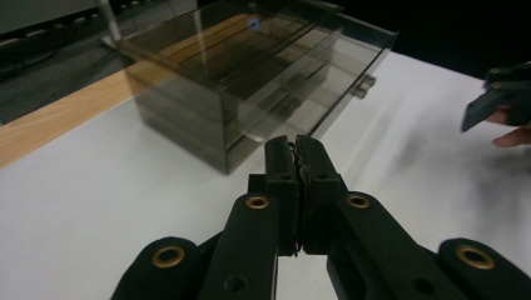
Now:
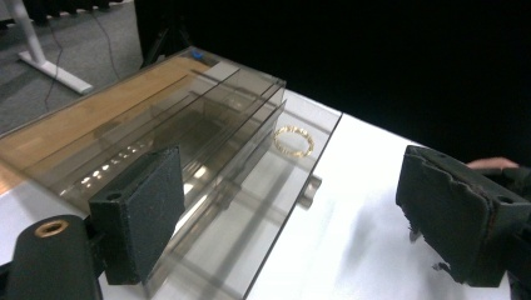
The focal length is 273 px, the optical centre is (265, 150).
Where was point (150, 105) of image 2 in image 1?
[223, 35]
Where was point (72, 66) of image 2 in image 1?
hidden
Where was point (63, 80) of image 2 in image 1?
hidden
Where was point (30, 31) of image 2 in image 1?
[110, 17]
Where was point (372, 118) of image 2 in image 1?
hidden
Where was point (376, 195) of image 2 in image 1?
[429, 117]
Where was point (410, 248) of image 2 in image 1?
[462, 161]
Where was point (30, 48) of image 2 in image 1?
[110, 32]
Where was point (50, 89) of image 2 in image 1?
hidden
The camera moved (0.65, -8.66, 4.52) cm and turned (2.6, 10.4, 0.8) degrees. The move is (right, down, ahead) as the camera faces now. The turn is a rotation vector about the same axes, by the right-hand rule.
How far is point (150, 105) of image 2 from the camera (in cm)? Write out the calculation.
Same point in image 1: (223, 35)
Lens distortion: small
Without the rotation = (223, 35) rotated by (-2.6, -10.4, -0.8) degrees = (170, 45)
Parallax in y = 45 − 105 = -60 px
Pixels from centre = 45 − 150 = -105 px
Depth = (focal length × move down − pixels from centre × move ahead) / parallax = (273 × (-8.66) − (-105) × 4.52) / (-60) = (-2364.18 − (-474.6)) / (-60) = -1889.58 / (-60) = 31.5 cm
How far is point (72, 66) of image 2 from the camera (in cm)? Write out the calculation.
Same point in image 1: hidden, so can't triangulate
Depth by eye ≈ 154.3 cm
